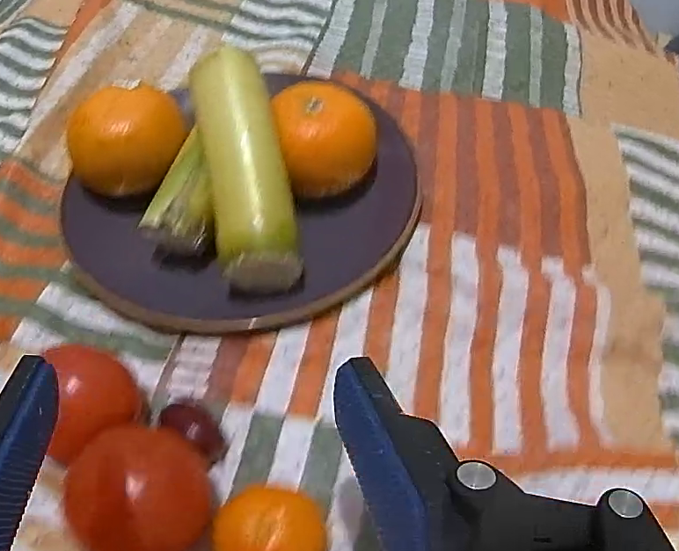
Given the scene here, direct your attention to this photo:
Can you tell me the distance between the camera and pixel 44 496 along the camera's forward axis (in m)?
0.162

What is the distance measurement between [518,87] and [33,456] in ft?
1.352

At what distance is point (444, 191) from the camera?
0.919 feet

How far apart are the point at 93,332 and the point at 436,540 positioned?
195 mm

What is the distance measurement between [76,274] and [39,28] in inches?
11.74

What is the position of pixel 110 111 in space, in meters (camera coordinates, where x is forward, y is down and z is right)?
(0.245, -0.083, -0.112)

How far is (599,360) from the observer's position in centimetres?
22.6

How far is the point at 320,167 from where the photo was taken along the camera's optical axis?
0.253 meters

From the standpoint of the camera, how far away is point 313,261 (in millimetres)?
248

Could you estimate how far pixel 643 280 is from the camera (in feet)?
0.837

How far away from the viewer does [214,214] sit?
24.2 centimetres

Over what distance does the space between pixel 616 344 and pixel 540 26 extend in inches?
11.73

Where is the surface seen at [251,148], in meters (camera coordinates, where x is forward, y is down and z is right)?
(0.224, -0.054, -0.037)

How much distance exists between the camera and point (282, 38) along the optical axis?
0.396m

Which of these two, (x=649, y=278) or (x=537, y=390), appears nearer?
(x=537, y=390)

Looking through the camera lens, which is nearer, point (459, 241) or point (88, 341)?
point (88, 341)

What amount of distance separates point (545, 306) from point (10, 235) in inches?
10.65

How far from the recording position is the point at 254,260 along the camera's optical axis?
0.702 ft

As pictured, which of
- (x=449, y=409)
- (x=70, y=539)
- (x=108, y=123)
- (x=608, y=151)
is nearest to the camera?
(x=70, y=539)

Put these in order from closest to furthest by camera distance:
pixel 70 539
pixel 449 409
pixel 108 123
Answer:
1. pixel 70 539
2. pixel 449 409
3. pixel 108 123

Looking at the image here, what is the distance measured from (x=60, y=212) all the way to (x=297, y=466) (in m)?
0.179

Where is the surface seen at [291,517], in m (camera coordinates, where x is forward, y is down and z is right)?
(0.152, 0.072, -0.011)

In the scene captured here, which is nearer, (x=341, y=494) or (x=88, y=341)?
(x=341, y=494)
